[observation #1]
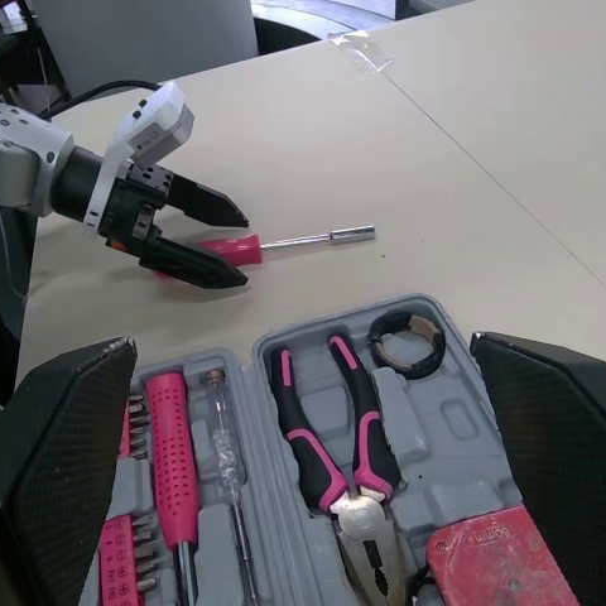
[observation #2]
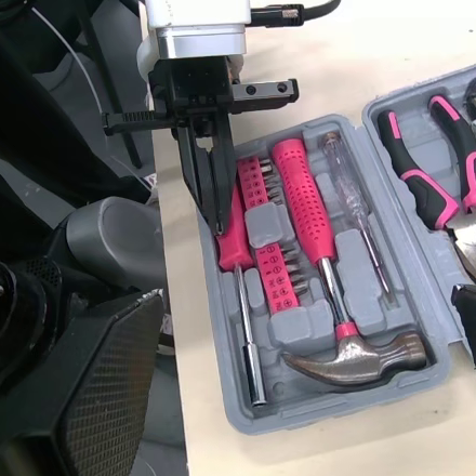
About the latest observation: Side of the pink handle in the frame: right.
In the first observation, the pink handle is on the left.
